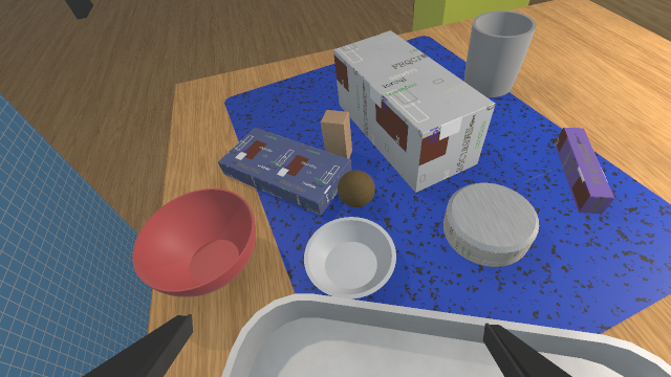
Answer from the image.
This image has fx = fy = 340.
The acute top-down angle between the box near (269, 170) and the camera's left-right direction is 30°.
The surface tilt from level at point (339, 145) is 90°.
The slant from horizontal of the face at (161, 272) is 57°.
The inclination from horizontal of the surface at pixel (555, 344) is 90°.
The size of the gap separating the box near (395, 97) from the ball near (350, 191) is 0.044 meters.
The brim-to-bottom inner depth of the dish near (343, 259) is 0.020 meters.
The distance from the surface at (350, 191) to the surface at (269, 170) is 0.111 meters.
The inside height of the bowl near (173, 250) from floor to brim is 0.052 meters.
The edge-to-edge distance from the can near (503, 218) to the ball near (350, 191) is 0.079 meters.
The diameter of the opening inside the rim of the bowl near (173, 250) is 0.112 meters.
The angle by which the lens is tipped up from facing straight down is 41°.
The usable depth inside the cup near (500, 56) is 0.090 meters.
